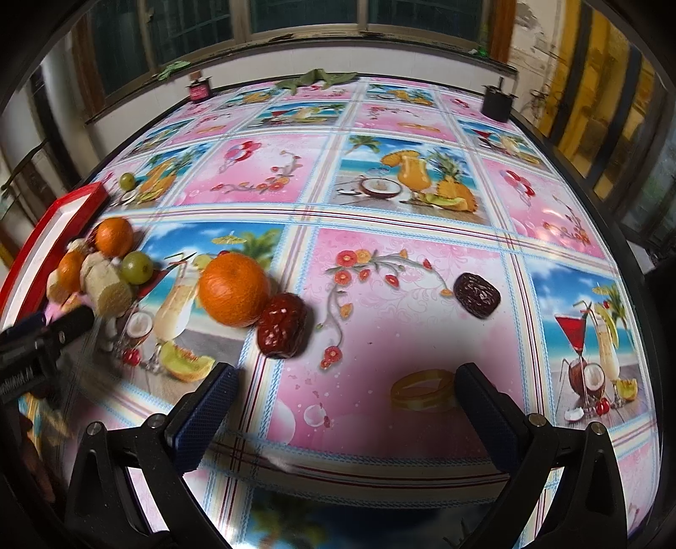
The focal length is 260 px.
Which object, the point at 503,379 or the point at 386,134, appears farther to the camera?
the point at 386,134

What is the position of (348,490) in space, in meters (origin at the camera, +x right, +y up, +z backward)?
(0.001, -0.082, -0.083)

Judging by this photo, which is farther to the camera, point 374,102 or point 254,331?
point 374,102

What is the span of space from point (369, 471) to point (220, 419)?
64mm

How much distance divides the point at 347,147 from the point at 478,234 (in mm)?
153

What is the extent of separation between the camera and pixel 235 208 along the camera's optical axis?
180mm

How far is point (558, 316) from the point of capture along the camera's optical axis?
0.127 metres

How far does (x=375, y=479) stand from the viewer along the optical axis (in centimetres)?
8.6

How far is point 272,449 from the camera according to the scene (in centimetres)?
9.3

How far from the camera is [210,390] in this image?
8.3 centimetres

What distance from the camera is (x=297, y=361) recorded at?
0.386 feet

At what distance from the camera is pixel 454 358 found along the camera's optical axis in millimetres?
117

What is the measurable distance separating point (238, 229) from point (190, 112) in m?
0.497

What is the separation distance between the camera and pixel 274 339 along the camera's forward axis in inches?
4.17

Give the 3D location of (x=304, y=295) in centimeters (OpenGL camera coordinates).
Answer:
(-2.2, -0.3, -13.9)

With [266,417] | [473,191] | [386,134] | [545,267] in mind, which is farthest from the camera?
[386,134]

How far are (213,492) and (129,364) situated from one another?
0.296 feet

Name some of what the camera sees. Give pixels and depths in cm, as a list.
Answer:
- red date [282, 325]: 10.8 cm
